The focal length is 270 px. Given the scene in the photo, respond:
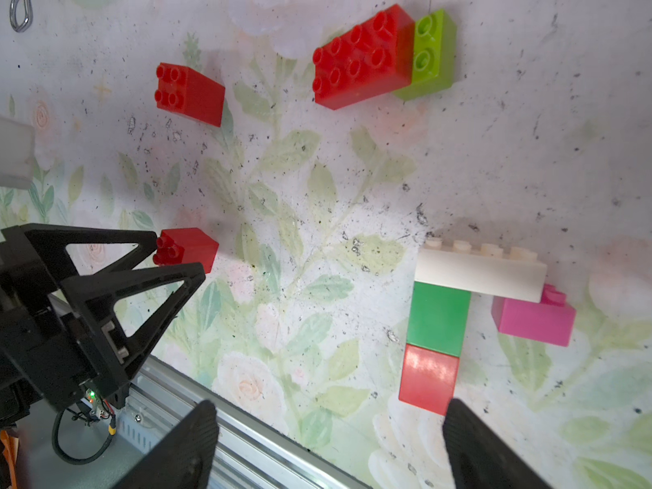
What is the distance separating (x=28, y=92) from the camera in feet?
1.237

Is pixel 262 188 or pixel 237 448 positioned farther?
pixel 237 448

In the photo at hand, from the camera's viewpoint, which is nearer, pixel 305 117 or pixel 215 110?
pixel 305 117

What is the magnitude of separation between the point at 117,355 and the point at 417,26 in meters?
0.241

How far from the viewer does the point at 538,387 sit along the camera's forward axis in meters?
0.169

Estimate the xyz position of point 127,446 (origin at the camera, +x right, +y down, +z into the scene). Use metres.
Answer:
(-0.276, 0.262, 0.374)

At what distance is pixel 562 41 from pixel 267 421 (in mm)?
346

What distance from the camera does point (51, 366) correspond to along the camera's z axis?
142 millimetres

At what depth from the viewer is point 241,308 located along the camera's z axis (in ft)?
0.871

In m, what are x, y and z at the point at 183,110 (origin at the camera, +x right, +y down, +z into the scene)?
(-0.112, -0.097, 0.220)

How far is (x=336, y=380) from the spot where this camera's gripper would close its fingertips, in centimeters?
14.8

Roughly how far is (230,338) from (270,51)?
0.798ft

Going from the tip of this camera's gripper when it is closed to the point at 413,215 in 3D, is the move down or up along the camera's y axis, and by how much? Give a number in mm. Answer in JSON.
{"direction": "up", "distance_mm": 72}

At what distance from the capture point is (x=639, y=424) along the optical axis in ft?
0.493

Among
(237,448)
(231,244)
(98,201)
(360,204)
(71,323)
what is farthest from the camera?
(98,201)

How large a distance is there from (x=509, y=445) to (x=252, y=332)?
0.717ft

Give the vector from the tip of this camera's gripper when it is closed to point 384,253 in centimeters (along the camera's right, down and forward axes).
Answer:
(4.2, -4.7, 10.9)

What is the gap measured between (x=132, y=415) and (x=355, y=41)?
46.8 cm

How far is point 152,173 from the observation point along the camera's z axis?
0.975ft

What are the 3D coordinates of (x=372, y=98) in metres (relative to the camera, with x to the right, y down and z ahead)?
(0.032, -0.095, 0.195)

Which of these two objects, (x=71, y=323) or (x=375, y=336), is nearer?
(x=71, y=323)

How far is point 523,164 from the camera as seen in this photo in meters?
0.162

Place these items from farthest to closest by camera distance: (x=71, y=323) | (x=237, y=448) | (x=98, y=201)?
(x=98, y=201), (x=237, y=448), (x=71, y=323)

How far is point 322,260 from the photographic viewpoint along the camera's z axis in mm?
224

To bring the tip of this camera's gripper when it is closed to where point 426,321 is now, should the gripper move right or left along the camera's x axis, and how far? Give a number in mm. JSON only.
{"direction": "right", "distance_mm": 59}

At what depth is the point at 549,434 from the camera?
0.169 metres

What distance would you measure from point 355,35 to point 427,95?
56 mm
